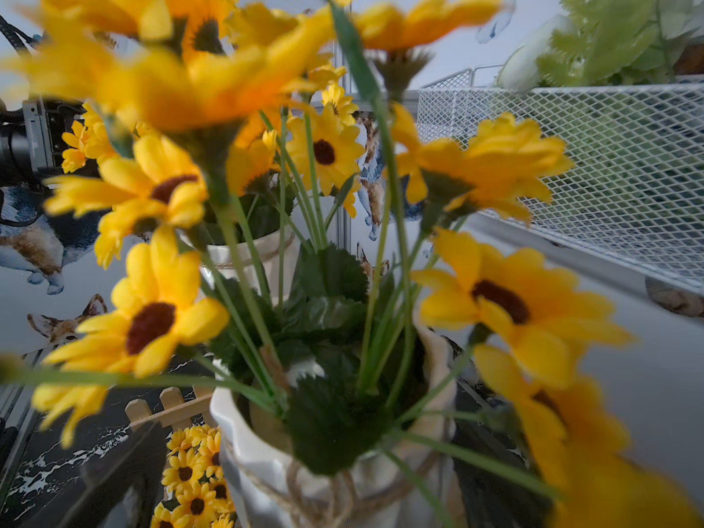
### Left or right: where is the white pot at (264, 460) relative to the jaws? Answer in a sentence.
For the white pot at (264, 460), it's left.

